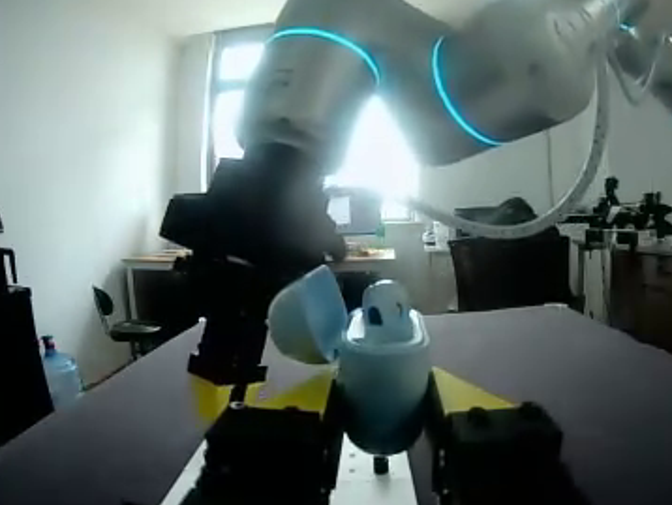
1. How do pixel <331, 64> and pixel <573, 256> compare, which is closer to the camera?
pixel <331, 64>
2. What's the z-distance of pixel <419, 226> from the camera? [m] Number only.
2.41
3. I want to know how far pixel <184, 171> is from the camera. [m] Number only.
2.92
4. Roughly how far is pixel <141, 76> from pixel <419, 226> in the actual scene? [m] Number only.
2.20
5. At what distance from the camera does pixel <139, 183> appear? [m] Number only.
2.48
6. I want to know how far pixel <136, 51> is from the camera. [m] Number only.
2.25
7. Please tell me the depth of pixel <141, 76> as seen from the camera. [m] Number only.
2.37
